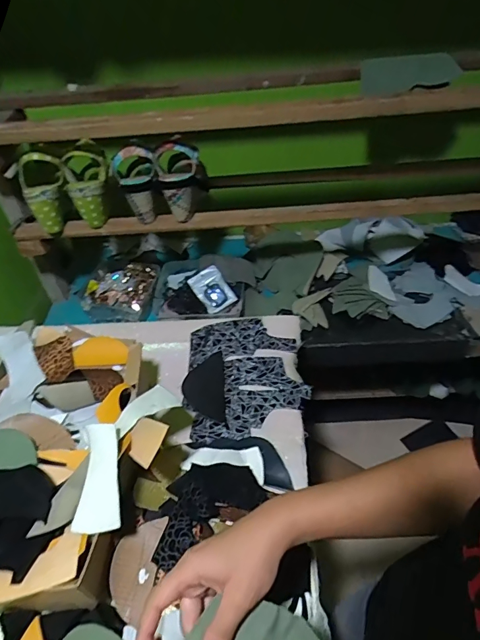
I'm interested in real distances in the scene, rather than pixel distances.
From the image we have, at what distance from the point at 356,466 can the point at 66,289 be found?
3.221 feet

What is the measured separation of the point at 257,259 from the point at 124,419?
0.594m

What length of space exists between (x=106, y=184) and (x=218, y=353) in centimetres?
39.3

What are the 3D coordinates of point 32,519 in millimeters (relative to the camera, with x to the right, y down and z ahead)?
(-213, 204, 433)

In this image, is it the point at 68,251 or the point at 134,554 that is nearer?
the point at 134,554

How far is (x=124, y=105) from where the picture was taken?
0.771 m

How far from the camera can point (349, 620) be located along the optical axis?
0.553 metres

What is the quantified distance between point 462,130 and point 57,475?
3.096 ft

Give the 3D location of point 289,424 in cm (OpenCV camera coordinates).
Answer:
(7.5, 15.7, 63.4)

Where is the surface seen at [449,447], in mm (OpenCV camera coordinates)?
(186, 113, 375)

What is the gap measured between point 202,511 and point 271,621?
19.1 centimetres

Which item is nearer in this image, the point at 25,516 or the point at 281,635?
the point at 281,635

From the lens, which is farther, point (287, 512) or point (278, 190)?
point (278, 190)

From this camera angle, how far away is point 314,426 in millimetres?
1504

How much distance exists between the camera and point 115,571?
1.571 feet

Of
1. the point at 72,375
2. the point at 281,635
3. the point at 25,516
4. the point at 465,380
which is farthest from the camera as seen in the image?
the point at 465,380

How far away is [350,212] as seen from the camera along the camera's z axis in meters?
0.821

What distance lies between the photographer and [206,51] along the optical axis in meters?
0.808

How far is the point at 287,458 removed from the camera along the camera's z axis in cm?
60.1

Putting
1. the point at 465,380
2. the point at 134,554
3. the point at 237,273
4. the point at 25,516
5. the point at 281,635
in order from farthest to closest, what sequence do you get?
1. the point at 465,380
2. the point at 237,273
3. the point at 134,554
4. the point at 25,516
5. the point at 281,635

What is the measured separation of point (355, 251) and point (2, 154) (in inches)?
30.72

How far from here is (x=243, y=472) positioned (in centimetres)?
56.2

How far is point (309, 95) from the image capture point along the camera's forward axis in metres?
0.738
